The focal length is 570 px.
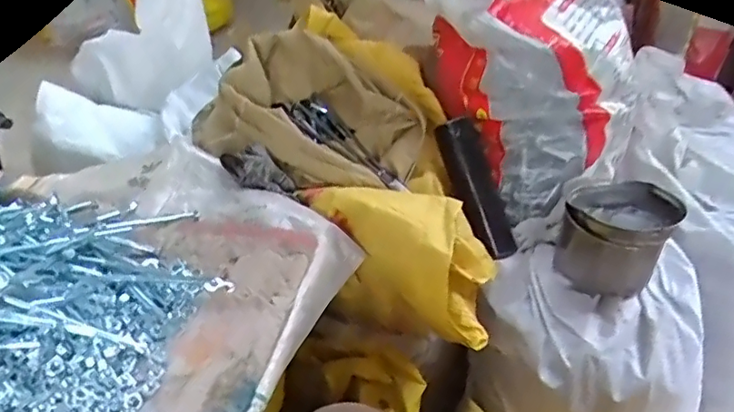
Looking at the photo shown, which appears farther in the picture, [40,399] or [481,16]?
[481,16]

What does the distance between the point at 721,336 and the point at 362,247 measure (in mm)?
702

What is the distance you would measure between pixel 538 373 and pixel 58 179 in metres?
0.677

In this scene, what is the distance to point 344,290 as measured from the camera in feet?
2.456

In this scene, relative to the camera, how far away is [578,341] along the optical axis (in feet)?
2.389

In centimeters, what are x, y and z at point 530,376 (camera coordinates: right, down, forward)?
(22.0, 23.0, 76.3)

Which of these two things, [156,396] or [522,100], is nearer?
[156,396]

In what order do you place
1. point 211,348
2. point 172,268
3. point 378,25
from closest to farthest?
point 211,348 → point 172,268 → point 378,25

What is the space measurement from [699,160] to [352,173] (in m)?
0.733

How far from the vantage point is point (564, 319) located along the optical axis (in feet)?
2.487

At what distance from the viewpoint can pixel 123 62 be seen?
1184 mm

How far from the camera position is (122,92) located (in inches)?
47.42

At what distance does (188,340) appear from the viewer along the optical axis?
1.656ft

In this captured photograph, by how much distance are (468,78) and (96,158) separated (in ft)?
2.321

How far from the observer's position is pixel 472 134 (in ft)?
2.912

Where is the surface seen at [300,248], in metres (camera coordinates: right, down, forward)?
(-0.070, 0.045, 0.596)

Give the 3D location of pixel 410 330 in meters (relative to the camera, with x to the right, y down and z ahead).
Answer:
(0.060, 0.174, 0.790)

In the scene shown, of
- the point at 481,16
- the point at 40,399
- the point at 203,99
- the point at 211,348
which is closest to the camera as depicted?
the point at 40,399

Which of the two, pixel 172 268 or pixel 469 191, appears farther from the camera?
pixel 469 191

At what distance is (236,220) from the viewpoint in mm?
636

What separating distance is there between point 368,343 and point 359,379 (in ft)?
0.198

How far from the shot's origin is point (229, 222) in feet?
2.073

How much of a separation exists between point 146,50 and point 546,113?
2.735 feet
